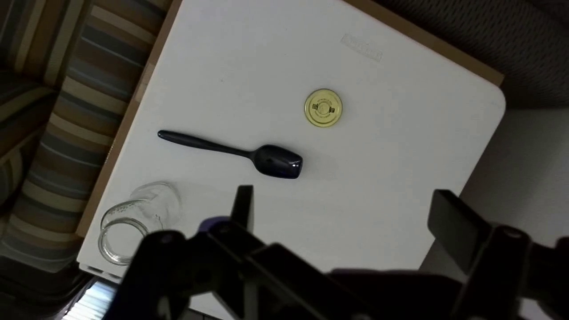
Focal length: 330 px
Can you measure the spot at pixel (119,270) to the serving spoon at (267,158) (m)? approximately 0.336 m
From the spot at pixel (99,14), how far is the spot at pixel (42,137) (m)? approximately 0.247 m
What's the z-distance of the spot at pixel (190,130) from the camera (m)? approximately 0.561 m
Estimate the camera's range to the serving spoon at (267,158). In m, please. approximately 0.564 m
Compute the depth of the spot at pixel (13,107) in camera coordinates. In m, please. approximately 0.633 m
